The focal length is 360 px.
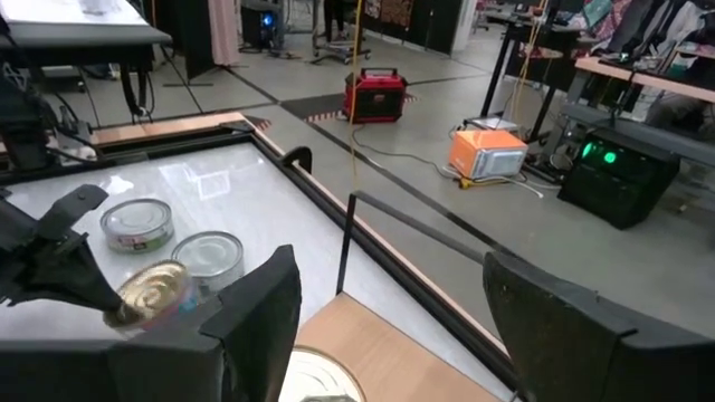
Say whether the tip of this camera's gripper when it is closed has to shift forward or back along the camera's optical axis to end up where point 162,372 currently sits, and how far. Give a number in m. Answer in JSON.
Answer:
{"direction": "back", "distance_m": 0.065}

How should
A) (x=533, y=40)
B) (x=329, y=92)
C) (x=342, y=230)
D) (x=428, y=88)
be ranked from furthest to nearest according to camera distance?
1. (x=428, y=88)
2. (x=329, y=92)
3. (x=533, y=40)
4. (x=342, y=230)

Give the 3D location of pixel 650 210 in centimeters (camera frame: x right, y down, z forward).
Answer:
(184.4, 4.8, 228.0)

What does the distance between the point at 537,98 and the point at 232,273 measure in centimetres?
393.2

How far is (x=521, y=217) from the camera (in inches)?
86.77

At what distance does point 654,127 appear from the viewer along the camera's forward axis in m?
2.096

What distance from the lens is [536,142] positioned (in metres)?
3.007

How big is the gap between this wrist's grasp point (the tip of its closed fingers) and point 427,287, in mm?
383

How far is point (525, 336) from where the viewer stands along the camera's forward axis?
3.28 inches

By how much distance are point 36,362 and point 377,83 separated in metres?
3.080

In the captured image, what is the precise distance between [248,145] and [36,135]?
342mm

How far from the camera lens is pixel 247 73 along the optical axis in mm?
3927

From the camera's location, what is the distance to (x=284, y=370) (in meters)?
0.090

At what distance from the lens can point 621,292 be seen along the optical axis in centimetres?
174.9

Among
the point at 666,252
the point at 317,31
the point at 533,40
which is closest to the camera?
the point at 666,252

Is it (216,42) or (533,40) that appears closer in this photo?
(533,40)

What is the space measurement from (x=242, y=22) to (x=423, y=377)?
5.253 metres

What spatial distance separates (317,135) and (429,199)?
3.551 feet

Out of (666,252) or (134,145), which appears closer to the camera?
(134,145)

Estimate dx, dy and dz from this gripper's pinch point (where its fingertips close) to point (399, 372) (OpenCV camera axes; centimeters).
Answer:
(2.4, 13.8, 22.4)

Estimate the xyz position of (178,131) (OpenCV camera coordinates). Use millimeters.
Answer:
(-392, -153, 766)

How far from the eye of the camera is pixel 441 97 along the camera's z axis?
156.78 inches

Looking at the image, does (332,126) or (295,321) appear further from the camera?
(332,126)

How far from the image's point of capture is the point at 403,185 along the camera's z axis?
2329 mm

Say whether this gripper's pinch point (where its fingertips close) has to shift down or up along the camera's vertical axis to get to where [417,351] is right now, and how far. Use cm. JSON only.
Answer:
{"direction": "down", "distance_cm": 12.7}

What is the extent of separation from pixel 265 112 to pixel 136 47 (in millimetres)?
2261

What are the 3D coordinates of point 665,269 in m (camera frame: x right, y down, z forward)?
(1.649, 0.363, 1.940)
